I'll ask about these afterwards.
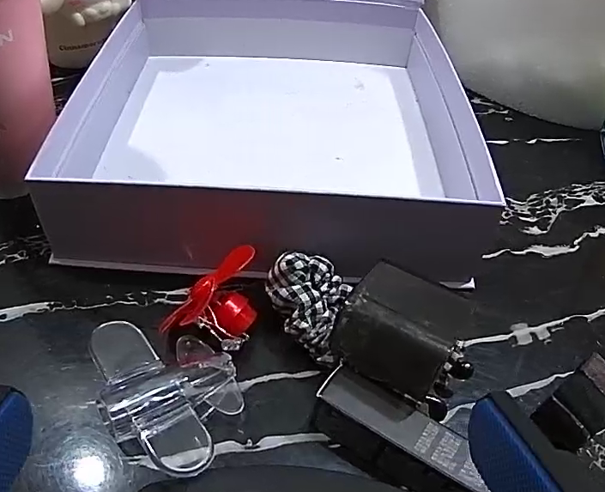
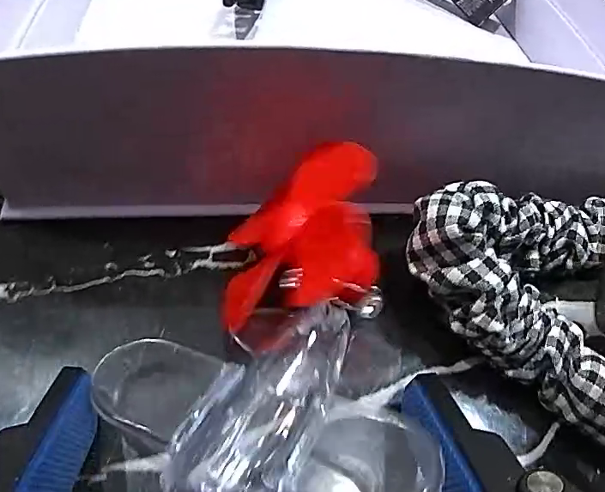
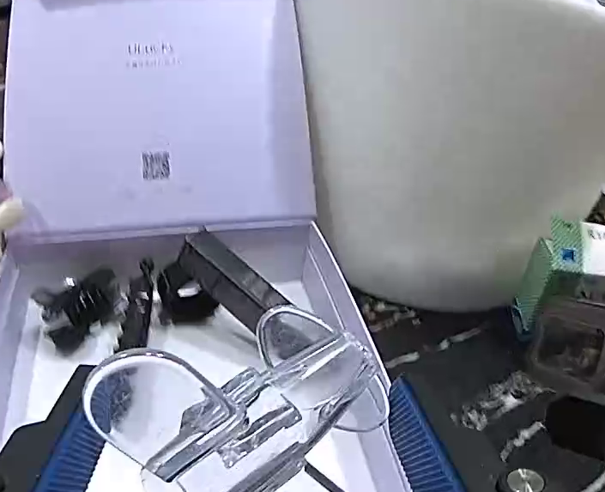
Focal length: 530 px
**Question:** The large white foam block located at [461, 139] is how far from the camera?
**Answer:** 33.1 centimetres

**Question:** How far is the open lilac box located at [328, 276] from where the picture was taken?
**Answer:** 35.2 centimetres

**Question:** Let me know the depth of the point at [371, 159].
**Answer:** 36.7 centimetres

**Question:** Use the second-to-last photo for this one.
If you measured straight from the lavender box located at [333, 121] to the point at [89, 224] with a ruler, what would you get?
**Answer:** 7.8 centimetres

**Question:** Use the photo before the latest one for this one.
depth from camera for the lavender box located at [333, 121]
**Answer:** 13.3 centimetres

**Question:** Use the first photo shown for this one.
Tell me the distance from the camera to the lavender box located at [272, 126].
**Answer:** 34.1 centimetres

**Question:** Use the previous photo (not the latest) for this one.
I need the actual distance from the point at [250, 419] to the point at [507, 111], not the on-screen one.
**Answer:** 10.4 centimetres

